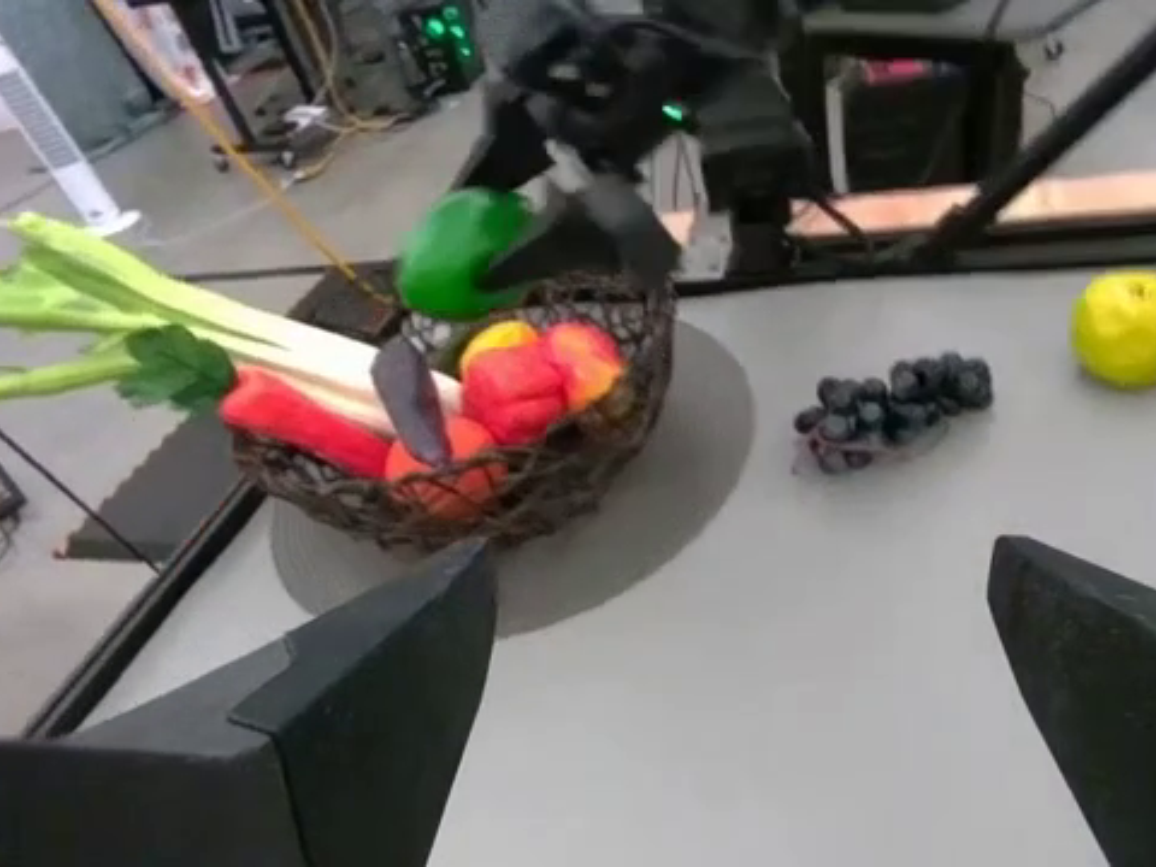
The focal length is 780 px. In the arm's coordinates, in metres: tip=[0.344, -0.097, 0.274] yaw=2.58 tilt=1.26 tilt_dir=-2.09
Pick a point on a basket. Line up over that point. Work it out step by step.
Basket: at (588, 429)
Spot straight below the gripper: below the picture
Gap right in the picture ≈ -0.083 m
Gap up in the picture ≈ 0.280 m
Picture right, in the arm's axes = (cos(yaw), sin(yaw)) = (cos(2.58), sin(2.58)) = (-0.846, 0.533)
Picture up, in the arm's axes = (-sin(yaw), cos(yaw)) = (-0.533, -0.846)
Move = gap right × picture right + gap up × picture up = -0.083 × (-0.846, 0.533) + 0.280 × (-0.533, -0.846) = (-0.079, -0.281) m
Target = tip + move = (0.344, -0.097) + (-0.079, -0.281) = (0.265, -0.378) m
Length of the move = √((-0.079)² + (-0.281)²) = 0.292 m
Lined up before the move (within 0.02 m)? 0.292 ≥ 0.02, so no
